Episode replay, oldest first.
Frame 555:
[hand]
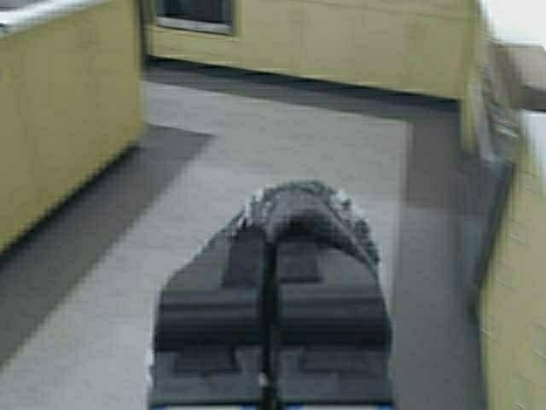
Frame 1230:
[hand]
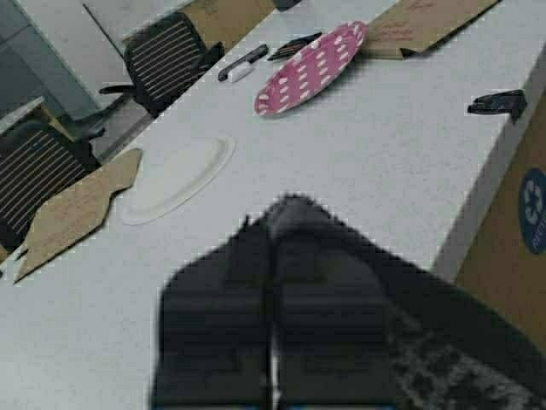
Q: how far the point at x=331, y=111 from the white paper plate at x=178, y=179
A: approx. 0.25 metres
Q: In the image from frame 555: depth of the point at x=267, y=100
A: approx. 3.54 metres
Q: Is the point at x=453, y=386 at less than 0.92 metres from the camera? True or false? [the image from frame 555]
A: false
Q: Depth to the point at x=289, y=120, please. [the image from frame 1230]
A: approx. 0.73 metres
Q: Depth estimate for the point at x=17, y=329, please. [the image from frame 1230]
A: approx. 0.67 metres
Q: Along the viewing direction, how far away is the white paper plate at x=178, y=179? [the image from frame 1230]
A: approx. 0.78 metres
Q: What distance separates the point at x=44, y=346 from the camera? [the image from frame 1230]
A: approx. 0.59 metres
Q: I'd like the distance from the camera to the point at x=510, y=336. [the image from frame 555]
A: approx. 1.37 metres
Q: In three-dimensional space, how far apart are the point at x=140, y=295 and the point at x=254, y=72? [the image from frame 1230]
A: approx. 0.59 metres
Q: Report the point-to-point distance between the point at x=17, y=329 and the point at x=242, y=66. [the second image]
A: approx. 0.63 metres
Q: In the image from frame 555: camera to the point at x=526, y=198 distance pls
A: approx. 1.41 metres
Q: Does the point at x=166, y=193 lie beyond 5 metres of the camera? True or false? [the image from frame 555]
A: false
